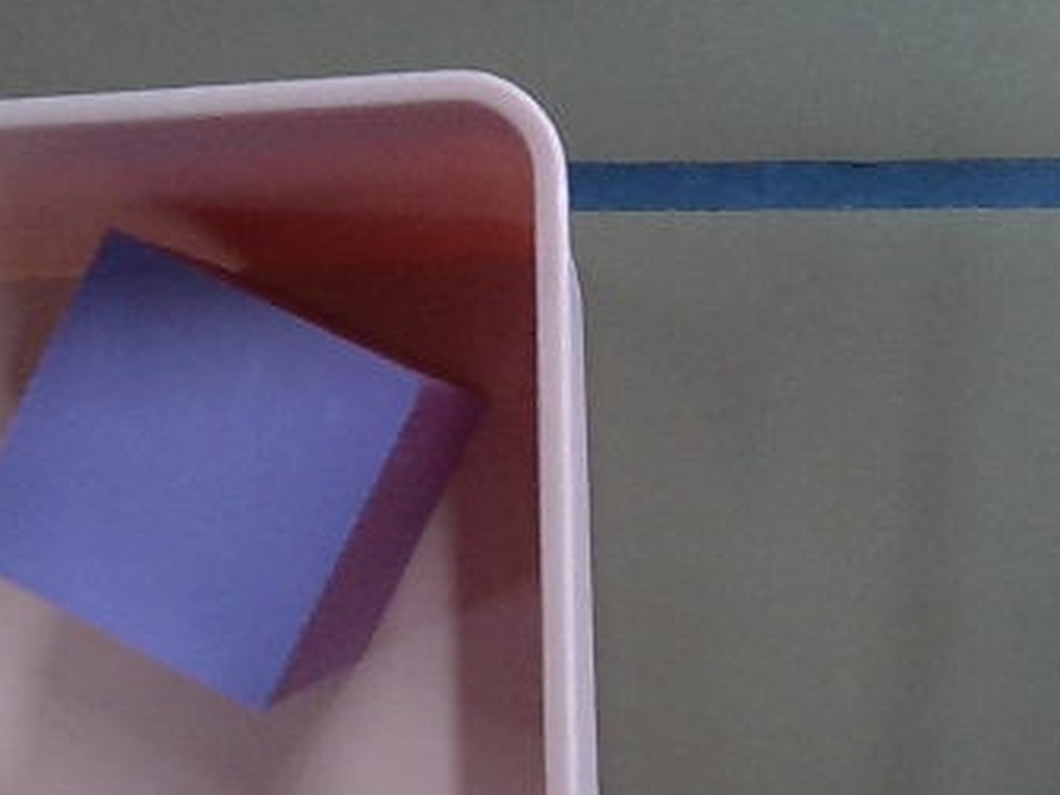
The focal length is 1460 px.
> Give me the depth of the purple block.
Approx. 24.3 centimeters
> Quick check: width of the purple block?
Approx. 7.6 centimeters
